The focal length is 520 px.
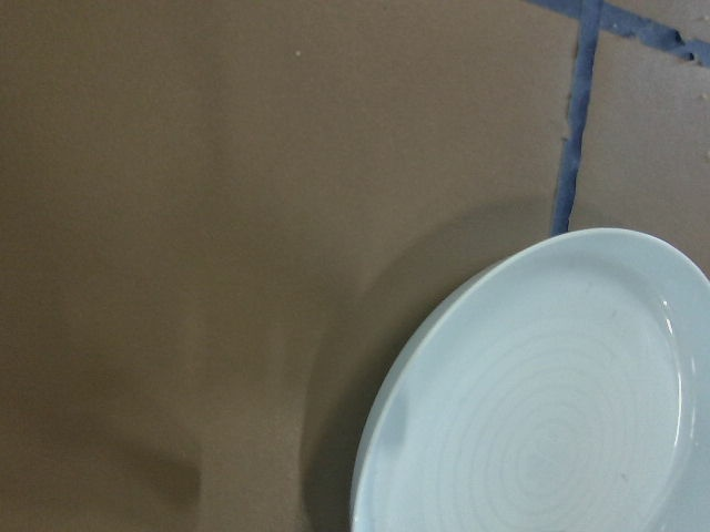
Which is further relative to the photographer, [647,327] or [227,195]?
[647,327]

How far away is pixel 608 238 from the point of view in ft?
0.60

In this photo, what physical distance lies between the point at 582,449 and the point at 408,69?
16.4cm

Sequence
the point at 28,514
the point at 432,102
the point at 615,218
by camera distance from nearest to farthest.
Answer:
the point at 28,514
the point at 432,102
the point at 615,218

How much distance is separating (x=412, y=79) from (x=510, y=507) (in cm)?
16.2

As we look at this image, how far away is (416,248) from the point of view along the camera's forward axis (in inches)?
6.78

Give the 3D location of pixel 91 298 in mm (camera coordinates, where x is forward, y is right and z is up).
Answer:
(135, -69, -8)

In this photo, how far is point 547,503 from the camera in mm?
207

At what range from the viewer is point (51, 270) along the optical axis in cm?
13.1

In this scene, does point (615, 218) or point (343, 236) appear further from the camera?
point (615, 218)

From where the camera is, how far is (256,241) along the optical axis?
151 mm

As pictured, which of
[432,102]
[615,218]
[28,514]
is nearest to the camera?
[28,514]

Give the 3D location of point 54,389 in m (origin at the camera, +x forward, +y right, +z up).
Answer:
(0.134, -0.079, -0.032)

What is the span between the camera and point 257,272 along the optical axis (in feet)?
0.50

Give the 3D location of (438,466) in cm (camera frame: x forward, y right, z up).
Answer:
(18.2, 2.9, -7.0)

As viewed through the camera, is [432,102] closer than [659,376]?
Yes

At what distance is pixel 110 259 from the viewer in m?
0.14

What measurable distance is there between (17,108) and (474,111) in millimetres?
132

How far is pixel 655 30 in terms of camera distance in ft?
0.66

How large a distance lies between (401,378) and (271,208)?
0.06m

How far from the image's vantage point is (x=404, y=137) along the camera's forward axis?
16.5cm

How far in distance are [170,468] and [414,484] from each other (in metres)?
0.08

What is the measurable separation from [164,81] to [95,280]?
55 mm
